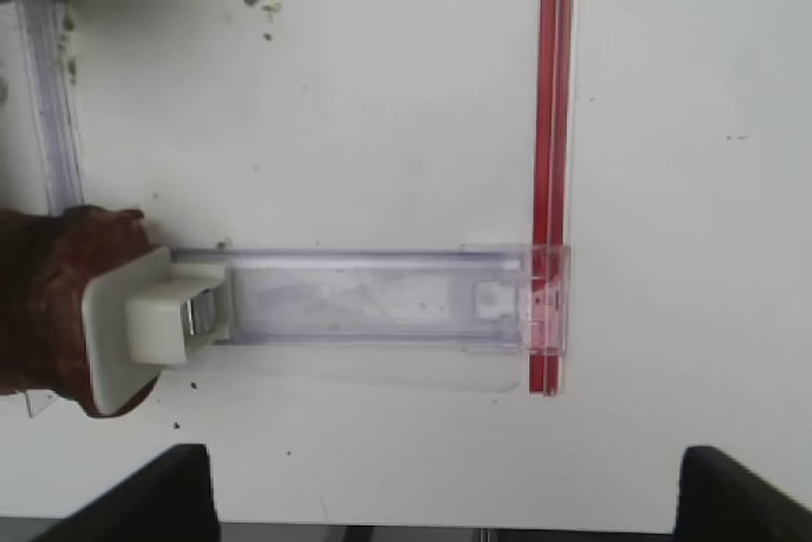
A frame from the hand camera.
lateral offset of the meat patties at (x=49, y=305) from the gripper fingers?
Roughly 105 millimeters to the left for the meat patties at (x=49, y=305).

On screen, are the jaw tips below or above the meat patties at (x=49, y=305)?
The jaw tips appear below the meat patties at (x=49, y=305) in the image.

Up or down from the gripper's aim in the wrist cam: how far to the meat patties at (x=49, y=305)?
9 millimeters up in the tool frame.

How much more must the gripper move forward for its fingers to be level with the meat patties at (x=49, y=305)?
Around 71 millimeters to go.

